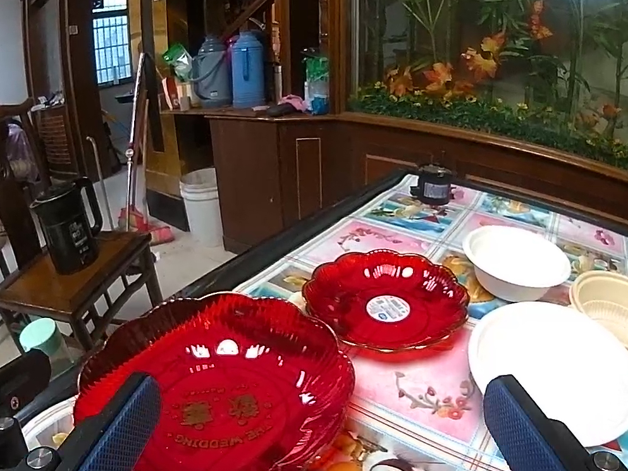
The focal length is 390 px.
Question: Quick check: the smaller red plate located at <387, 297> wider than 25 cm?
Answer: no

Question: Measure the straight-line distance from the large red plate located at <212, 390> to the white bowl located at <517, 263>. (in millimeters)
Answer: About 374 mm.

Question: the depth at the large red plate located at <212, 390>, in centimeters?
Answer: That's 30.1 cm.

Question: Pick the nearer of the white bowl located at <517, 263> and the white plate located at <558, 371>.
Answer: The white plate.

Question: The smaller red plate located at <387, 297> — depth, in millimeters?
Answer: 407 mm, roughly.

